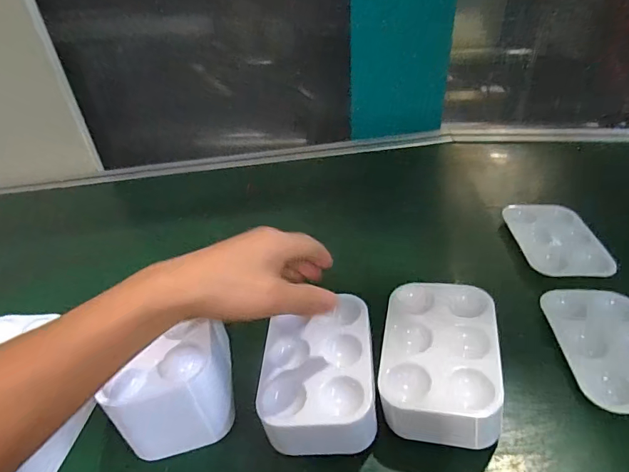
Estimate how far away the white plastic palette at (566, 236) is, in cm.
48.1
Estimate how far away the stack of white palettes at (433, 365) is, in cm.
35.2
